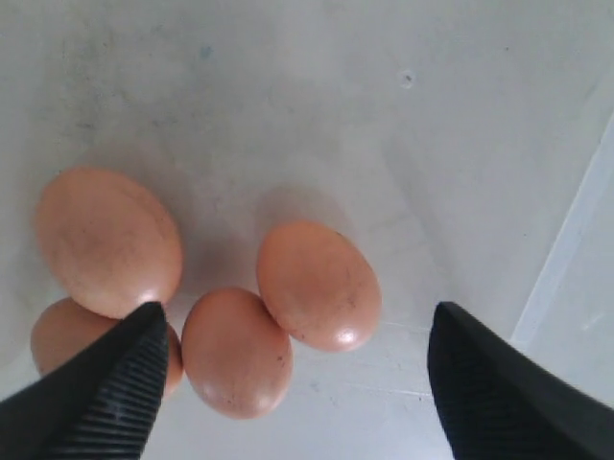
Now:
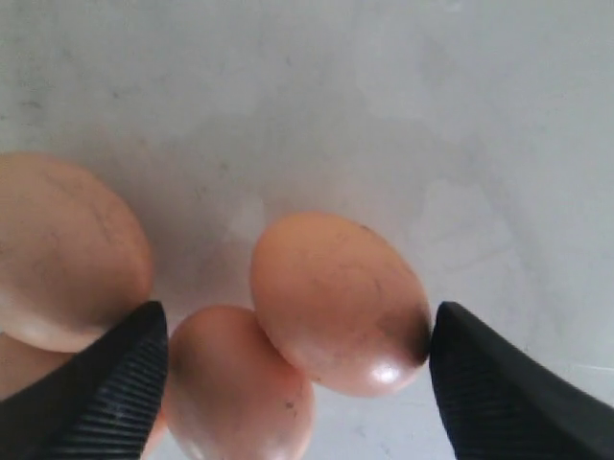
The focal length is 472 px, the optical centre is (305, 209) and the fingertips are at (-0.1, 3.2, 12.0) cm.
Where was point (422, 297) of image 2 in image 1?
[376, 282]
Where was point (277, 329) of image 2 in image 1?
[276, 303]
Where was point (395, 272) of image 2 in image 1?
[360, 265]
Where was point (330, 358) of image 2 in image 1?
[312, 324]
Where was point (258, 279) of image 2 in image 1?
[262, 268]
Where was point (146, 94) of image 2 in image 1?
[181, 126]
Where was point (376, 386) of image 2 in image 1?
[341, 343]
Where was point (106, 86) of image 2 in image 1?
[149, 117]
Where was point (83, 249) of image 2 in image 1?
[147, 243]
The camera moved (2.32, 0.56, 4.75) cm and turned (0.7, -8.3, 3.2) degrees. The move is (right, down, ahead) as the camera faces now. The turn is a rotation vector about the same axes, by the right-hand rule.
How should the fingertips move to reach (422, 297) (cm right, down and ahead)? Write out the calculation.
Same point in image 1: (376, 282)
Lens distortion: small
Without the rotation = (376, 282) rotated by (-0.7, 8.3, -3.2) degrees = (453, 284)
Shift in x = 453 - 422 = 31 px
Pixels from centre = 453 - 305 = 148 px
Depth = (focal length * move right - pixels from centre * move ahead) / shift = (472 * 2.32 - 148 * 4.75) / 31 = (1095.04 - 703) / 31 = 392.04 / 31 = 12.6 cm
Right of the camera = (x - centre x) * depth / focal length = (422 - 305) * 12.6 / 472 = 3.1 cm
Down from the camera = (y - centre y) * depth / focal length = (297 - 209) * 12.6 / 472 = 2.3 cm
Offset = (right, down, depth) - fingertips = (3.1, 2.3, 12.6) - (-0.1, 3.2, 12.0) = (3.2, -0.9, 0.6) cm
Would the fingertips close on that exact spot? maybe
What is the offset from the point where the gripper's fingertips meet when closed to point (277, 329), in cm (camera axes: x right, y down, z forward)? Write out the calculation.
Same point in image 1: (276, 303)
Lens distortion: small
Without the rotation = (276, 303) rotated by (-0.7, 8.3, -3.2) degrees = (350, 309)
Shift in x = 350 - 277 = 73 px
Pixels from centre = 350 - 305 = 45 px
Depth = (focal length * move right - pixels from centre * move ahead) / shift = (472 * 2.32 - 45 * 4.75) / 73 = (1095.04 - 213.75) / 73 = 881.29 / 73 = 12.1 cm
Right of the camera = (x - centre x) * depth / focal length = (277 - 305) * 12.1 / 472 = -0.7 cm
Down from the camera = (y - centre y) * depth / focal length = (329 - 209) * 12.1 / 472 = 3.1 cm
Offset = (right, down, depth) - fingertips = (-0.7, 3.1, 12.1) - (-0.1, 3.2, 12.0) = (-0.6, -0.1, 0.1) cm
Would the fingertips close on that exact spot? yes
